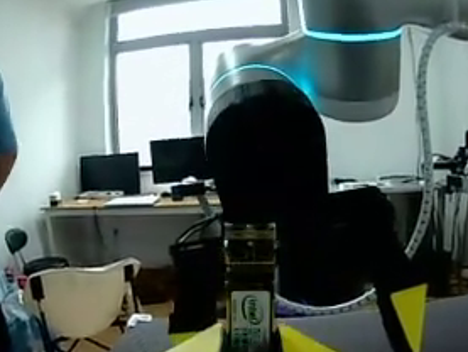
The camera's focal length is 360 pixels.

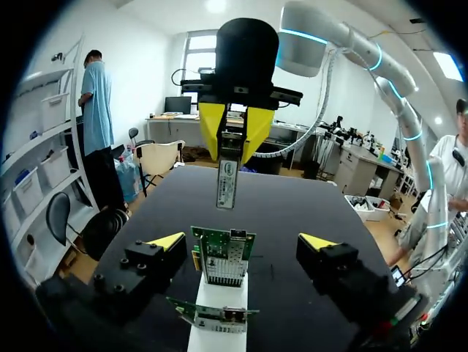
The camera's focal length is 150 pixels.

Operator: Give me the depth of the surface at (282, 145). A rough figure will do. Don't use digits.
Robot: Eight feet.
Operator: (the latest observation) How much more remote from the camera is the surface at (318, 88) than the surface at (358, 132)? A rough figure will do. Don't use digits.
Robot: Two feet.
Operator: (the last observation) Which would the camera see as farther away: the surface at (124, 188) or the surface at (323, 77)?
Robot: The surface at (323, 77).
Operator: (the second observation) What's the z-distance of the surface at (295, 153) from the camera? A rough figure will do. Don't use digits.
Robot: Nine feet.
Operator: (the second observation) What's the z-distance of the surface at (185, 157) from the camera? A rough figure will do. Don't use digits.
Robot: Nine feet.
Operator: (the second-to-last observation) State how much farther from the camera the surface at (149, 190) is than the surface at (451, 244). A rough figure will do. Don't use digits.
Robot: Three feet.
